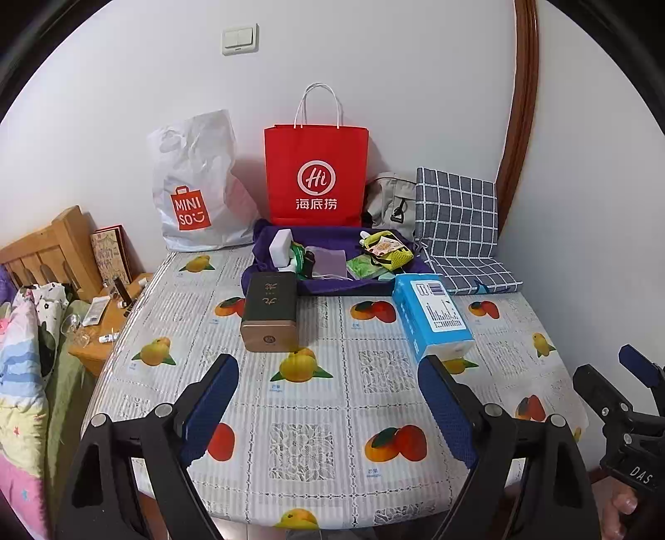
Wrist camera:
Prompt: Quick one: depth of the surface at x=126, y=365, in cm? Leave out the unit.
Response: 31.5

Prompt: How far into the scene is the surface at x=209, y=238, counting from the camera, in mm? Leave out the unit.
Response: 530

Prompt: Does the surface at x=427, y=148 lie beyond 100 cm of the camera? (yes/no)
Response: No

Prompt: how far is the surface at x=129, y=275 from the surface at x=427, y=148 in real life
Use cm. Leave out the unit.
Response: 106.0

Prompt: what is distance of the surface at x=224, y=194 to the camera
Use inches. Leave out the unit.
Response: 18.2

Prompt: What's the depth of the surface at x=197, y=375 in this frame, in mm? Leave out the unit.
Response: 330

